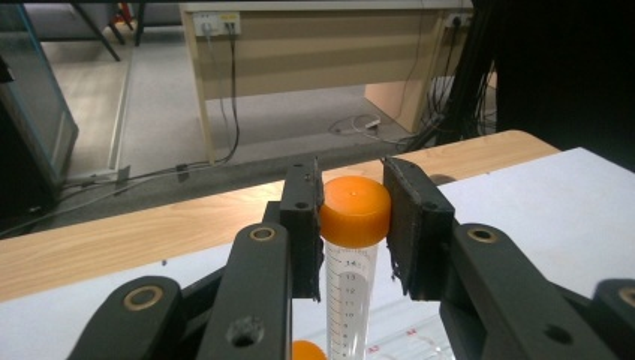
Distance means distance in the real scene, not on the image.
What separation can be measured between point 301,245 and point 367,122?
6.698 feet

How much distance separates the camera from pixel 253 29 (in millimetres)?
1300

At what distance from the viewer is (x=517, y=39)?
1.227 m

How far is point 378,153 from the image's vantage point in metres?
1.757

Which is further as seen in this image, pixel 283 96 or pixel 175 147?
pixel 283 96

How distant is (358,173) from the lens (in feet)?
1.474

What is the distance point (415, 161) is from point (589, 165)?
242 mm

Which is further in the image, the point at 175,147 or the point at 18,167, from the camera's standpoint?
the point at 175,147

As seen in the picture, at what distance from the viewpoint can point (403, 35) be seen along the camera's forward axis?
5.062 ft

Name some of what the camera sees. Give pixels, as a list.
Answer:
- clear graduated plastic tube (352, 254)

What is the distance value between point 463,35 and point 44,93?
1933mm

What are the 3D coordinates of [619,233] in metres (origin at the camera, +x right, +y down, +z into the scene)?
(0.329, 0.058, 0.351)

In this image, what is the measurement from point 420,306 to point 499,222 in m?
0.155

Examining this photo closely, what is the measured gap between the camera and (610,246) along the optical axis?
334 mm

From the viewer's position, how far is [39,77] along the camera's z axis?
130.7cm

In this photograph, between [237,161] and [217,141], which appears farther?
[217,141]

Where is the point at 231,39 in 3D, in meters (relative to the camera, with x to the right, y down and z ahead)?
(-0.339, -0.556, 1.285)

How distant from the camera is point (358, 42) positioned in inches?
58.68
